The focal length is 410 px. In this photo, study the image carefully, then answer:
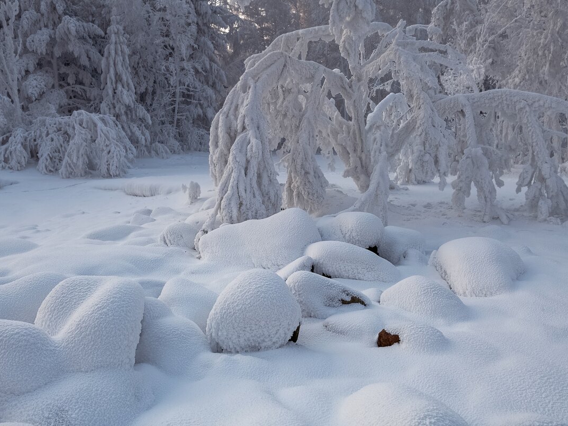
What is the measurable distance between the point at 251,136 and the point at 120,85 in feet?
35.3

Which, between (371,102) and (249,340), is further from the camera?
(371,102)

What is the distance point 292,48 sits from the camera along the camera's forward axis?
5.62 metres

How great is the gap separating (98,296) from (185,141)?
48.6ft

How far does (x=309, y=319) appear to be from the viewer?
225cm

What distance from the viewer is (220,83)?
16561 mm

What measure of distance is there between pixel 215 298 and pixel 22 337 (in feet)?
3.40

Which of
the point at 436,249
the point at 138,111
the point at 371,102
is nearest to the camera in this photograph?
the point at 436,249

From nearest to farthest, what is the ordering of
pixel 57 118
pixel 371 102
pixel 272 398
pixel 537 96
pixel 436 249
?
pixel 272 398 < pixel 436 249 < pixel 537 96 < pixel 371 102 < pixel 57 118

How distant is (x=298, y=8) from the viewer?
19.2 m

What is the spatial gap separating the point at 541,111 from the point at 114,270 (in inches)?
183

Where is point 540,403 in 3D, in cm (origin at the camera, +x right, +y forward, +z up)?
(91, 145, -68)

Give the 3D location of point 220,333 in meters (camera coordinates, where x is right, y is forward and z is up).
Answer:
(-0.28, 1.82, -0.54)

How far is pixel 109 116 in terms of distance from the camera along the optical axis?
34.8 feet

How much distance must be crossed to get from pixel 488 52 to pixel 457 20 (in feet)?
4.95

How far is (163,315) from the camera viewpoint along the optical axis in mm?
1996

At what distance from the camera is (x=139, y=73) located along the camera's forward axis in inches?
589

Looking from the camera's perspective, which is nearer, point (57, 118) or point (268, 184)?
point (268, 184)

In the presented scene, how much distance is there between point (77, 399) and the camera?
138 cm

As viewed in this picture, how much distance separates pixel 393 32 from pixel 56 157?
26.6 feet

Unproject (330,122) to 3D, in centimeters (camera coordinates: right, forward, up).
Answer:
(62, 543, 120)

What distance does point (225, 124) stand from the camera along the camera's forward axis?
4.34 meters

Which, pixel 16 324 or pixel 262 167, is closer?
pixel 16 324
